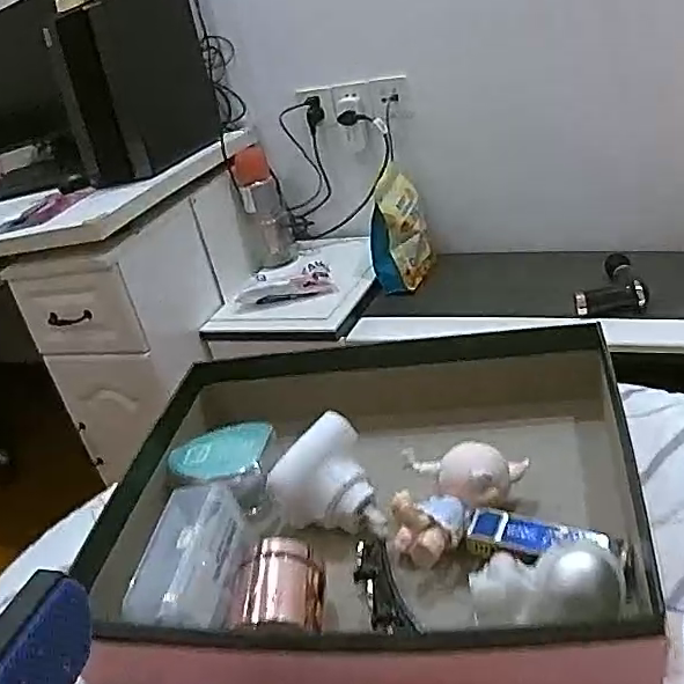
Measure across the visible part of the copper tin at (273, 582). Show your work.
Physical size ≈ 3.8 cm
Opposite edges: (244, 580), (325, 586)
Apparent size = √((325 - 244)² + (586 - 580)²) = 81 px
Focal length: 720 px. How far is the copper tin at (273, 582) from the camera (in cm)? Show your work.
Depth = focal length × physical size / apparent size = 720 × 3.8 / 81 = 33.8 cm
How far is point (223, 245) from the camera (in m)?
1.429
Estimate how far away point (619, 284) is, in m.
1.190
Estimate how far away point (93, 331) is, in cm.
123.4
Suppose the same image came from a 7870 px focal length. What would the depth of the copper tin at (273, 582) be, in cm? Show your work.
Depth = focal length × physical size / apparent size = 7870 × 3.8 / 81 = 369.2 cm
